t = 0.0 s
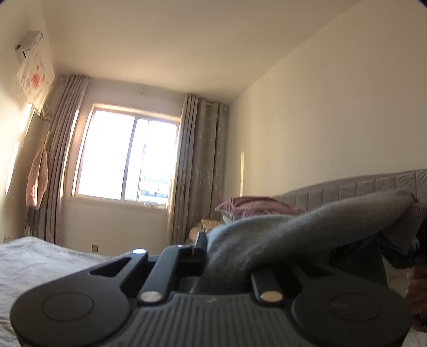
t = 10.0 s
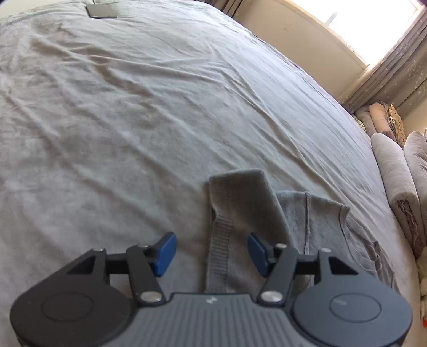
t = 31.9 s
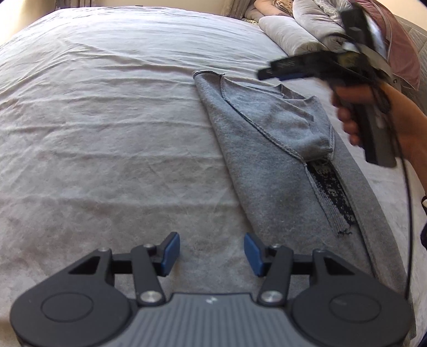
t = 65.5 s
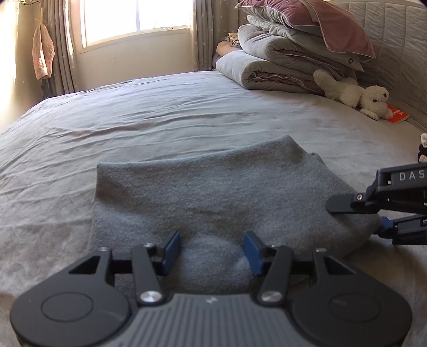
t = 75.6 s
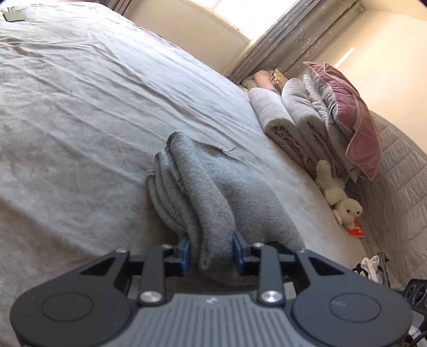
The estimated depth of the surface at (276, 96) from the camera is 1.1 m.
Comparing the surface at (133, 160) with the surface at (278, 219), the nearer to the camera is the surface at (278, 219).
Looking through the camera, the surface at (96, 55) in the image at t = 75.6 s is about 0.4 m away.
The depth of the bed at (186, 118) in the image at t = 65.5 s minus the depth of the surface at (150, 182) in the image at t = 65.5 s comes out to 0.3 m.
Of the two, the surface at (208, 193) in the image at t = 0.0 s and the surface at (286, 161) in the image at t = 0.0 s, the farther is the surface at (208, 193) in the image at t = 0.0 s.
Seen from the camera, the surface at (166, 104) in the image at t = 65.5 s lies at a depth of 0.6 m.
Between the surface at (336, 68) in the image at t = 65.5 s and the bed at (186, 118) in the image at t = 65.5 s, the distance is 0.7 m.
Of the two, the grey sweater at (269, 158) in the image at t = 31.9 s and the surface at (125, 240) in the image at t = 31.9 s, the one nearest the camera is the surface at (125, 240) in the image at t = 31.9 s.
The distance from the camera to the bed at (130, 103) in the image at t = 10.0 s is 0.2 m.
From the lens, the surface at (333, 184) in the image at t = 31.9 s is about 0.3 m away.
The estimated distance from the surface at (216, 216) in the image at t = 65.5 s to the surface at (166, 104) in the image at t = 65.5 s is 0.5 m.
